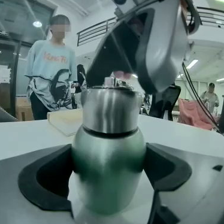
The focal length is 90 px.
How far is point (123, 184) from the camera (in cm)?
6.6
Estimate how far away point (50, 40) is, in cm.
64.7
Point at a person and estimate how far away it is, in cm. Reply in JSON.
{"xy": [50, 69], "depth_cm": 65.1}
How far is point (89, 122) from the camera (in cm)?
7.3
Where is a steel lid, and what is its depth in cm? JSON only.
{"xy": [110, 108], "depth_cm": 6.6}
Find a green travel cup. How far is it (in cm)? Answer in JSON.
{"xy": [107, 165], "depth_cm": 6.5}
